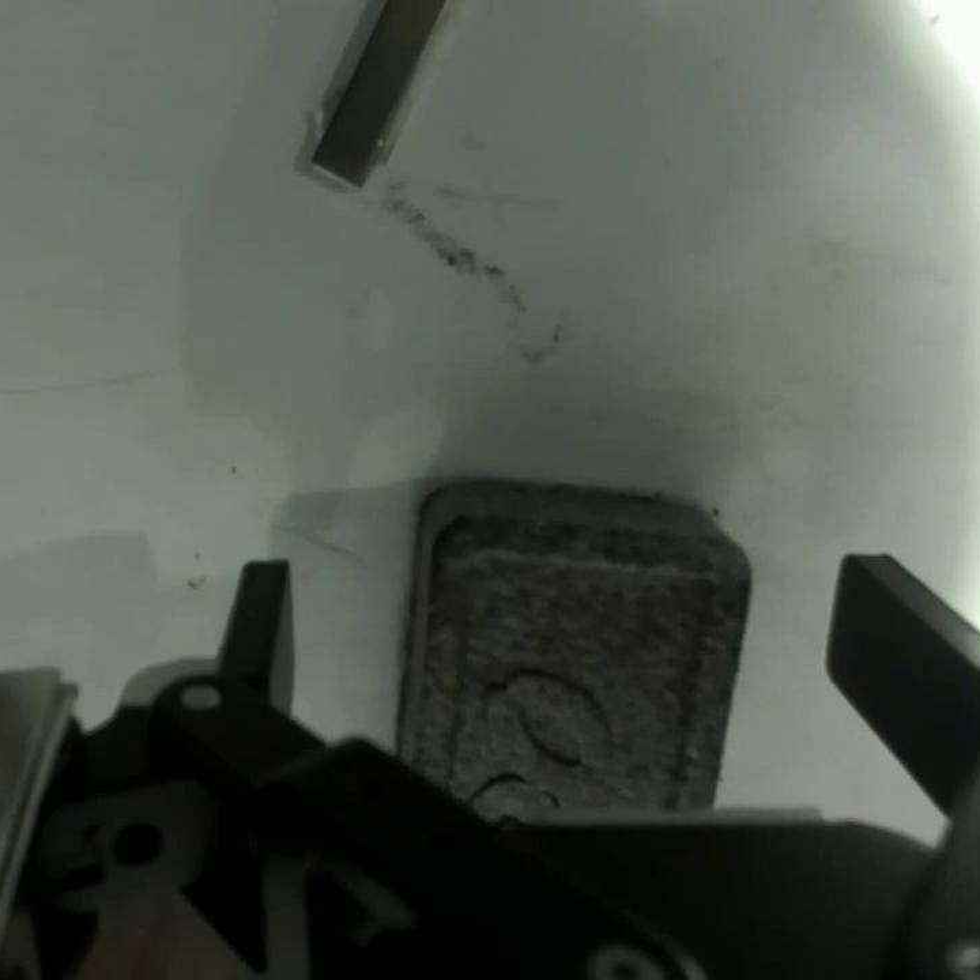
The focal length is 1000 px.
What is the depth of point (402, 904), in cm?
7.9
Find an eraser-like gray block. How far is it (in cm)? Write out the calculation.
Pixel: (585, 583)
Opposite edges: (412, 639), (735, 674)
Size in pixels = sqrt((735 - 412)**2 + (674 - 639)**2) = 325 px
Actual size ~ 5.3 cm
Depth = focal length * actual size / size in pixels = 1000 * 5.3 / 325 = 16.3 cm
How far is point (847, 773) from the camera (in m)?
0.186
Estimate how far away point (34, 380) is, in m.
0.182
